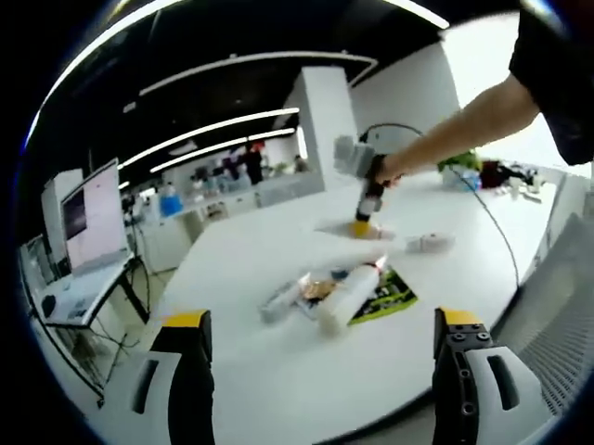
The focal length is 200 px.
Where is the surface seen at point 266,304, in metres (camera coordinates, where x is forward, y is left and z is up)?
(0.285, 0.078, -0.120)

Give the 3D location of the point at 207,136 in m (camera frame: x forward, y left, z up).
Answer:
(4.297, 2.953, 2.461)

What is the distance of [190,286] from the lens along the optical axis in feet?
1.349

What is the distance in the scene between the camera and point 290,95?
3430 mm

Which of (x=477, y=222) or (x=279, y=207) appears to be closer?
(x=477, y=222)

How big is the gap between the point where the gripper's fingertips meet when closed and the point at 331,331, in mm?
153

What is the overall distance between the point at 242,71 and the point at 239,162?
228.6 cm

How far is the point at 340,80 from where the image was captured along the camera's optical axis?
2.380 metres

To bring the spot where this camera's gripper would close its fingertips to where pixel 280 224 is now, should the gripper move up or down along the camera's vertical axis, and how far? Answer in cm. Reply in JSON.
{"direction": "up", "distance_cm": 6.3}

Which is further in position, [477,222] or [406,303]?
[477,222]

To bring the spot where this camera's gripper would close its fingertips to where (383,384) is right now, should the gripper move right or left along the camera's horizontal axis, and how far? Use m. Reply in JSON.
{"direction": "right", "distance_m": 0.075}

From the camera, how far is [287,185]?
4.430 ft

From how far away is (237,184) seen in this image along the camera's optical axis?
3.160 metres

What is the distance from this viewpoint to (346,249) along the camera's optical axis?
0.472 metres

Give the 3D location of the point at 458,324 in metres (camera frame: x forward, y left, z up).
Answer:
(0.075, -0.075, -0.051)

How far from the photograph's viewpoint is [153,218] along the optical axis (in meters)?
2.054

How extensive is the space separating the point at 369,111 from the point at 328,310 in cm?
352.4

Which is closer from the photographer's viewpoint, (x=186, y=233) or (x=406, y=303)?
(x=406, y=303)

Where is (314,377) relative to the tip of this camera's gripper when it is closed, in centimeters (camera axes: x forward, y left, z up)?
(5.5, 0.1, -12.3)

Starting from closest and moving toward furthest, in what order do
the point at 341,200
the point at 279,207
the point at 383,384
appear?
1. the point at 383,384
2. the point at 341,200
3. the point at 279,207

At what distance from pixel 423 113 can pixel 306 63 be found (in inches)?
72.50

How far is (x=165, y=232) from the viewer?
201.9cm

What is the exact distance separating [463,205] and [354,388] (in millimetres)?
747

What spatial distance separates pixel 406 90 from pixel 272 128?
12.411 feet

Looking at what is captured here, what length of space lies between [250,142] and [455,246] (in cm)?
539.6

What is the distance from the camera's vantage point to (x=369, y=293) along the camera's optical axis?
0.292 metres

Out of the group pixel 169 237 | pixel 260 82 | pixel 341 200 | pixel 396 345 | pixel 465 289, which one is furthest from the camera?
pixel 260 82
